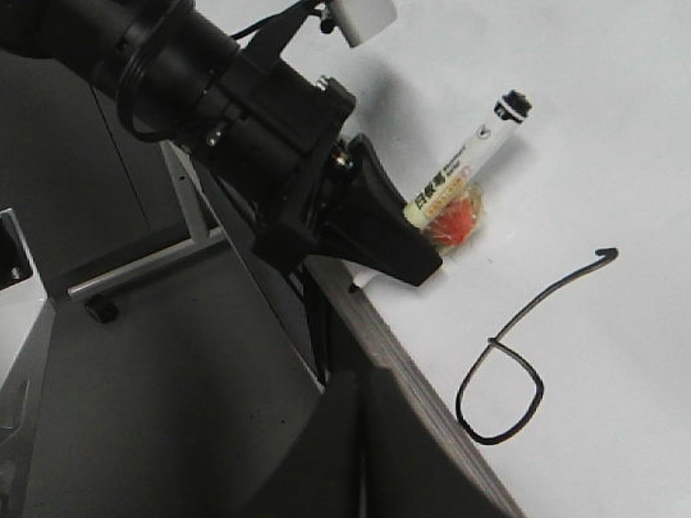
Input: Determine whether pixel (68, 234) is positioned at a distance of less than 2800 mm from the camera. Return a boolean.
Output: True
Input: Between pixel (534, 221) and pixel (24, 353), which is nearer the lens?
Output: Pixel (534, 221), by the look of it.
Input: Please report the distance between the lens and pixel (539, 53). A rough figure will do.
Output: Approximately 327 mm.
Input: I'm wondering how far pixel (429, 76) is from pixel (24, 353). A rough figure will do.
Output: Estimated: 378 mm.
